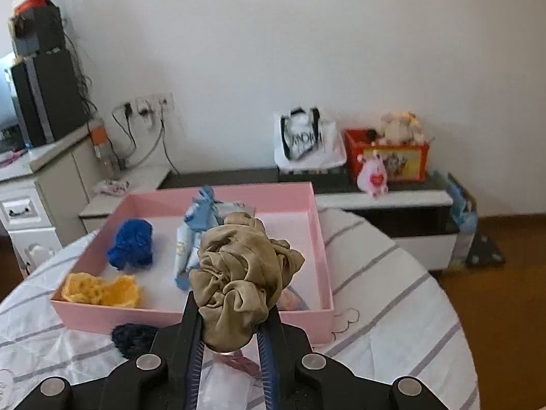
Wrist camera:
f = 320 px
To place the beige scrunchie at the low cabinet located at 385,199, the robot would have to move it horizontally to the right in the image.
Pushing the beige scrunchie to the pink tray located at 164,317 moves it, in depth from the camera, farther
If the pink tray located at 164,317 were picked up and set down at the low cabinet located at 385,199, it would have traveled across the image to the right.
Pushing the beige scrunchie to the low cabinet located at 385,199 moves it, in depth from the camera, farther
